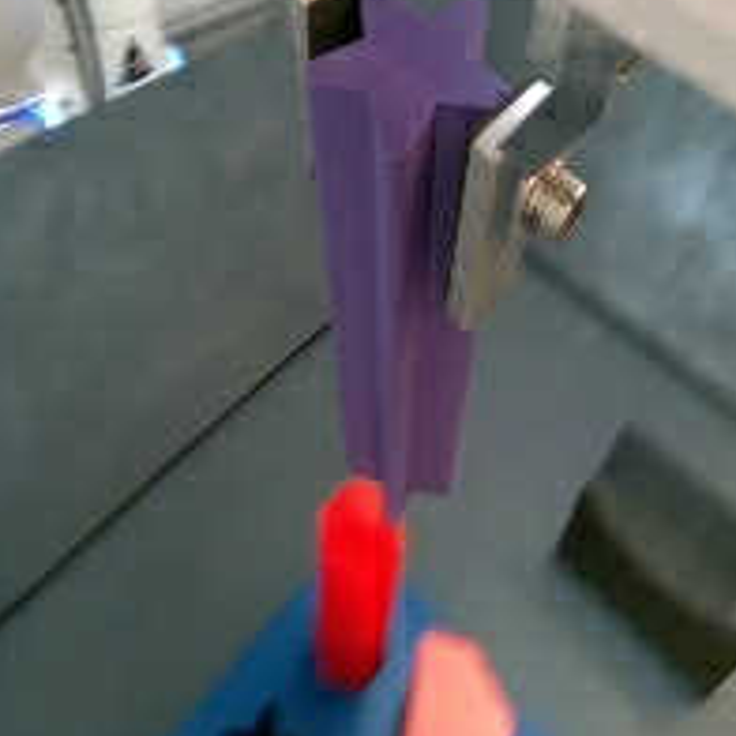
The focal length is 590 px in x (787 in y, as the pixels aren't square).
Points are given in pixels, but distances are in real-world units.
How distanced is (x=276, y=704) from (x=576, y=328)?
40.6 centimetres

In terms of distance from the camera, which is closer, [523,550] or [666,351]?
[523,550]

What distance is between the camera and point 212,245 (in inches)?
19.21

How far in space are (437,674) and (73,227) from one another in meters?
0.338

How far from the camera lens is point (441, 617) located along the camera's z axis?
42.6 cm

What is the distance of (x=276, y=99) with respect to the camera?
52.5 centimetres

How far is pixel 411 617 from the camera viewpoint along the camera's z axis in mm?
370

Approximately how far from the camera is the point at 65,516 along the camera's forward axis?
1.370ft

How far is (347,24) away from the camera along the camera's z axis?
13.5 cm

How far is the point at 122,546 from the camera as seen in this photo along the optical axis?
432 mm

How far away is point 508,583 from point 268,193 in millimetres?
315

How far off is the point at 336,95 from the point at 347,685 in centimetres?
28.3

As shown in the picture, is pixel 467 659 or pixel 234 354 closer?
pixel 467 659

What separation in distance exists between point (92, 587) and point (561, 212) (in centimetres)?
40.8

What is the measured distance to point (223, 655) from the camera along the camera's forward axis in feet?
1.308

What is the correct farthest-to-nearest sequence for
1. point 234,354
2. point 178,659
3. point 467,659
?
1. point 234,354
2. point 178,659
3. point 467,659

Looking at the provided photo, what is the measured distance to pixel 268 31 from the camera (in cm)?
51.9

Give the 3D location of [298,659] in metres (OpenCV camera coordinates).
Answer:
(-0.041, 0.129, 0.351)

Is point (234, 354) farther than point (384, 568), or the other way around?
point (234, 354)

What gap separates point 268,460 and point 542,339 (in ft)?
0.929

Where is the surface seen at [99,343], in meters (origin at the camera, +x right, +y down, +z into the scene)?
(-0.199, -0.014, 0.433)

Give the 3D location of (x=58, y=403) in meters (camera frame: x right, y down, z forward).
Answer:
(-0.220, 0.019, 0.415)

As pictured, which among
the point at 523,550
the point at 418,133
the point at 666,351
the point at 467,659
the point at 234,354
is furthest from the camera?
the point at 666,351
